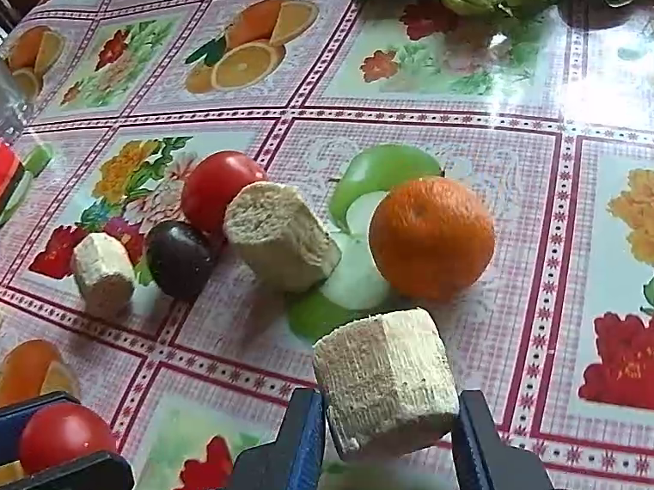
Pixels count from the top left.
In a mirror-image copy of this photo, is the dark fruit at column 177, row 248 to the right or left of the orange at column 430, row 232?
Right
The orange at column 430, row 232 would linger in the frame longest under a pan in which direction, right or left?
Right
